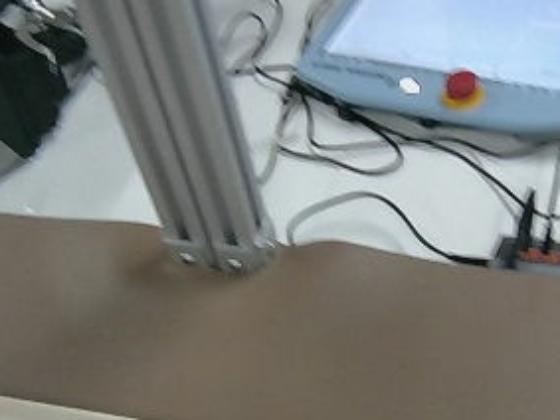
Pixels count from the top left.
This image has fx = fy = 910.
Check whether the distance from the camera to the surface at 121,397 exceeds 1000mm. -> Nope.
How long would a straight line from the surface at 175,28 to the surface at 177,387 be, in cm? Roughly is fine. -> 21cm.
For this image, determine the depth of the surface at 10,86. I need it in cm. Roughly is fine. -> 85cm.
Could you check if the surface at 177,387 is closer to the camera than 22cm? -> Nope.
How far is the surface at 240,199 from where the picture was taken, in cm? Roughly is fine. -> 56cm.
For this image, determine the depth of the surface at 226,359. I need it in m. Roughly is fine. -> 0.56m.
